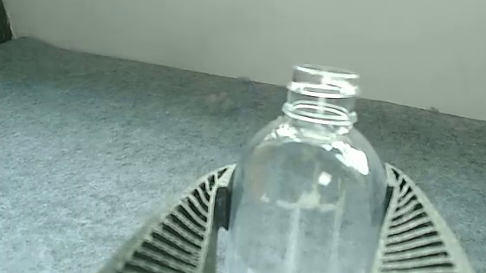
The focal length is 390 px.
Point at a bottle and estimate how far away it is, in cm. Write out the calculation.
Pixel: (308, 193)
Endpoints: (232, 182), (385, 197)
Size in pixels = sqrt((385 - 232)^2 + (197 - 182)^2) = 154 px
Real size: about 4.7 cm
Distance = focal length * real size / size in pixels = 390 * 4.7 / 154 = 11.9 cm
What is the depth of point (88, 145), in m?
0.397
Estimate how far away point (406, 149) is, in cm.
39.3
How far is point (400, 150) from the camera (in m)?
0.391
